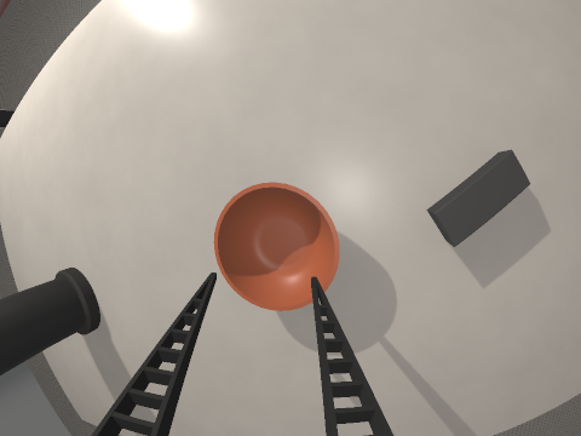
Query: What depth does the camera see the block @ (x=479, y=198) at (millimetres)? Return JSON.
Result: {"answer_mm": 145}
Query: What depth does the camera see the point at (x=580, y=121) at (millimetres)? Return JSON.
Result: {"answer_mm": 128}
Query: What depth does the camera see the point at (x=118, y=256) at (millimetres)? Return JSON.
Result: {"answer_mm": 254}
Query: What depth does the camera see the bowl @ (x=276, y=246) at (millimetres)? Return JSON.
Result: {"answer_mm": 202}
